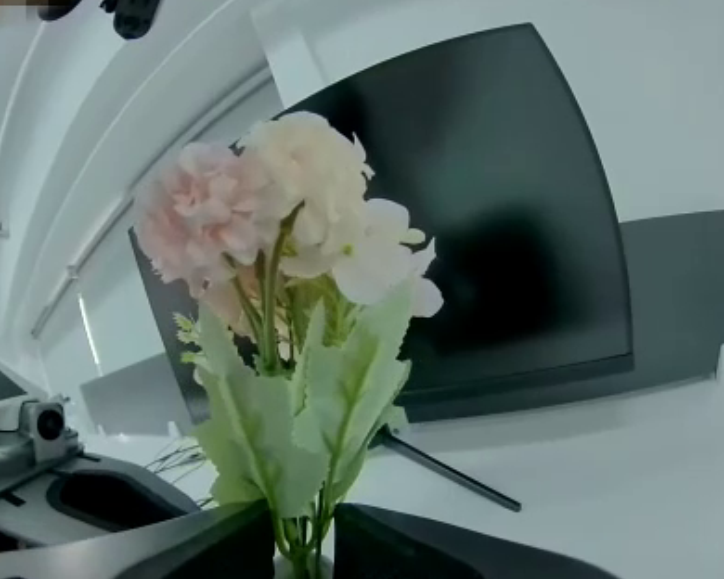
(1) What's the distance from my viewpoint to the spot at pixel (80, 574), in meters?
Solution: Maybe 0.019 meters.
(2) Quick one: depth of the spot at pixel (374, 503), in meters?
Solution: Looks like 0.253 meters.
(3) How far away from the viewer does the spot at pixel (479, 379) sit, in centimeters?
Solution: Roughly 27.1 centimeters from the viewpoint.
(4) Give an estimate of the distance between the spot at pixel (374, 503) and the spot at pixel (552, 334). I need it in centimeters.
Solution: It comes to 25.3 centimeters.
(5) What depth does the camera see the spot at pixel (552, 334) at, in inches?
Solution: Estimated at 9.9 inches.
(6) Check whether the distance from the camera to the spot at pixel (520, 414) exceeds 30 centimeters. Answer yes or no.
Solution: yes
